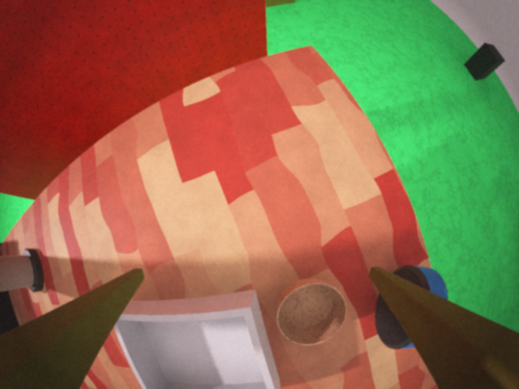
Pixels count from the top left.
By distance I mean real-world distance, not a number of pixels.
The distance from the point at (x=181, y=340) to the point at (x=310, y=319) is 14.8 cm.
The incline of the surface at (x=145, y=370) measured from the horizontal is 90 degrees.
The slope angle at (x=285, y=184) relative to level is 0 degrees.
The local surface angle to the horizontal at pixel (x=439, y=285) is 44 degrees.
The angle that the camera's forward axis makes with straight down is 10 degrees.
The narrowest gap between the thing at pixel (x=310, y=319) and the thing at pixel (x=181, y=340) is 1.6 cm.
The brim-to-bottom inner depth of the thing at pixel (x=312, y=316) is 3.1 cm.
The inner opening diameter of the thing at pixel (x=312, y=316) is 6.3 cm.
